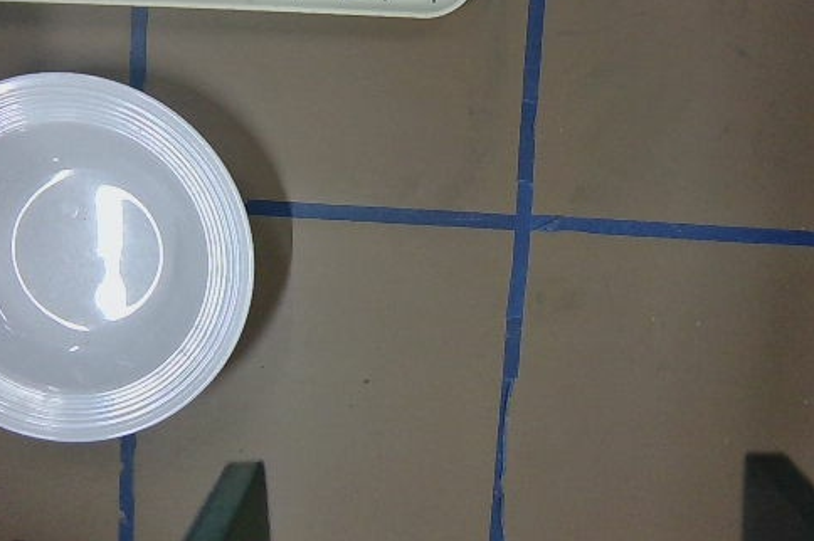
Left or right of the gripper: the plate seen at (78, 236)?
Left.
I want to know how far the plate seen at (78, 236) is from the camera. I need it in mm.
488 mm.
